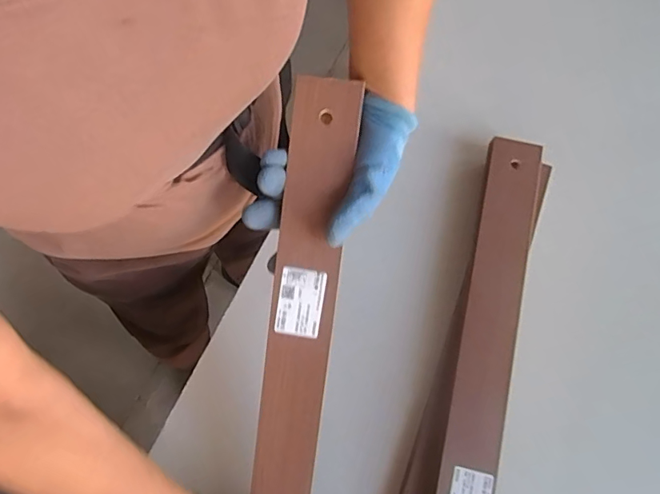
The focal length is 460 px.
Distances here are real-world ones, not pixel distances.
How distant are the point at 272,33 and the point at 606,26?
46.02 inches

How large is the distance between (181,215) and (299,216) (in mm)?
109

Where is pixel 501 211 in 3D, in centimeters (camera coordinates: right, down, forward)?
(19.4, -3.8, 56.1)

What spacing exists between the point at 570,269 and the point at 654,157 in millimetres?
358

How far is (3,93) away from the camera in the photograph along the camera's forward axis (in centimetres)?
18.1

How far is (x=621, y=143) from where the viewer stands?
1.22 m

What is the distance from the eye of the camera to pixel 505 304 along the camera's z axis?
536mm

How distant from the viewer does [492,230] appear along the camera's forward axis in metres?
0.56

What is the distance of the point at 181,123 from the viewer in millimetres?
268

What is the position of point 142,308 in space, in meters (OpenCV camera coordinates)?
(-0.297, 0.099, 0.702)

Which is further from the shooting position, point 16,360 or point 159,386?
point 159,386

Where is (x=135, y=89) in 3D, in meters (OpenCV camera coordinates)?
(-0.096, -0.076, 0.230)

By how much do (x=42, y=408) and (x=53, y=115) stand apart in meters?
0.22

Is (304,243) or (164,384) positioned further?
(164,384)

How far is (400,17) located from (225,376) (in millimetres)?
401

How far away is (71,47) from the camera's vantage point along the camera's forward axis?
19.7 centimetres

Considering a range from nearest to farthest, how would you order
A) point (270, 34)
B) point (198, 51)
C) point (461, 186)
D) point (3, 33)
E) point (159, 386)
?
1. point (3, 33)
2. point (198, 51)
3. point (270, 34)
4. point (461, 186)
5. point (159, 386)

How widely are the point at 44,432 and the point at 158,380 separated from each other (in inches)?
38.34

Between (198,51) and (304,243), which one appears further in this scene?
(304,243)

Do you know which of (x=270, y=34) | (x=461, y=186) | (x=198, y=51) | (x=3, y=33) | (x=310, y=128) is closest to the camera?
(x=3, y=33)

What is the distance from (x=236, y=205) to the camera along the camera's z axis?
459 millimetres

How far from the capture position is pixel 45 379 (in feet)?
1.04

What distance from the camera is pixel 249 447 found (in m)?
0.50
